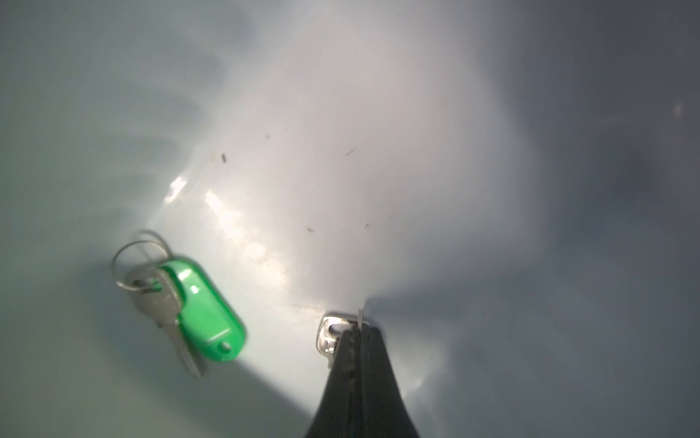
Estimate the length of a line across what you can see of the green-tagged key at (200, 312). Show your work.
True size ~ 5.0 cm
Opposite edges: (163, 262), (234, 357)
Apparent size = sqrt((234 - 163)**2 + (357 - 262)**2) = 119 px
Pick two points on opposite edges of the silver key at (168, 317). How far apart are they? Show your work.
True size ~ 5.1 cm
Opposite edges: (139, 270), (203, 372)
Apparent size = sqrt((203 - 139)**2 + (372 - 270)**2) = 120 px
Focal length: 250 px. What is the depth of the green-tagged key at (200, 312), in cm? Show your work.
Depth = focal length * true size / apparent size = 250 * 5.0 / 119 = 10.5 cm
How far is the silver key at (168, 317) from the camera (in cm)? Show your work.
Depth = focal length * true size / apparent size = 250 * 5.1 / 120 = 10.6 cm
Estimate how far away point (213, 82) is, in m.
0.086
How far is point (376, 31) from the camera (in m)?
0.083
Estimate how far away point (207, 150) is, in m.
0.092
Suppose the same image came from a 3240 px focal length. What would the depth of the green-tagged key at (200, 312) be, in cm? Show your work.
Depth = focal length * true size / apparent size = 3240 * 5.0 / 119 = 136.1 cm
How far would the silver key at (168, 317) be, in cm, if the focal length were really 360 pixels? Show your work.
Depth = focal length * true size / apparent size = 360 * 5.1 / 120 = 15.3 cm
